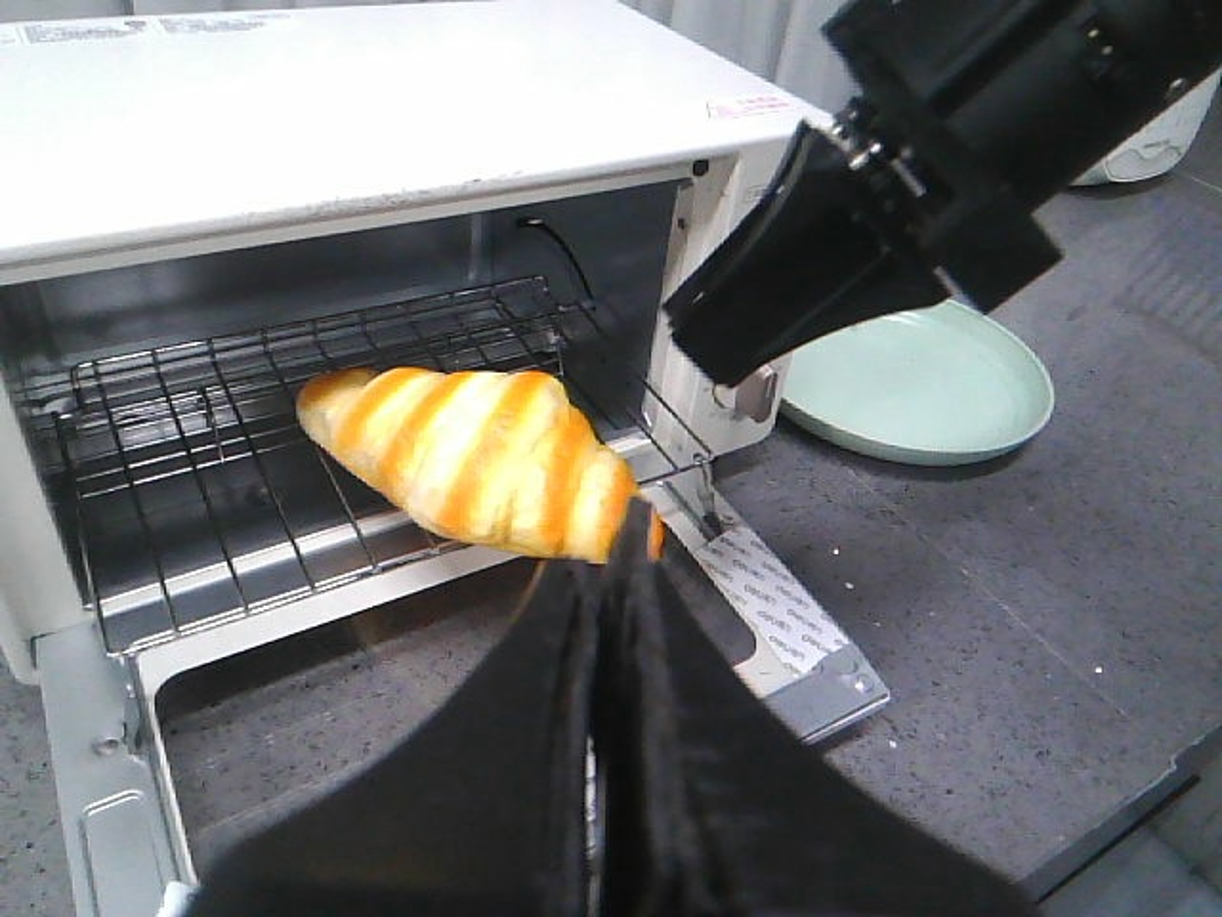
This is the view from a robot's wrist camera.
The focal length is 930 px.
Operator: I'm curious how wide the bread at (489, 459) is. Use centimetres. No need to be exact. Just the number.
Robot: 7
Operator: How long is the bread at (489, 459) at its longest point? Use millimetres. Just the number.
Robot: 142
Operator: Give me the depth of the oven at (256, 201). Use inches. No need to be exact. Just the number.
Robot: 12
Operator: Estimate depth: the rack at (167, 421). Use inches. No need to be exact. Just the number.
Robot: 19
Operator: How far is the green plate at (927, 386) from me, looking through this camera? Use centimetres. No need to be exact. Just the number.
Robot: 61
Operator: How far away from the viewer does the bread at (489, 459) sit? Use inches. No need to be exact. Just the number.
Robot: 14
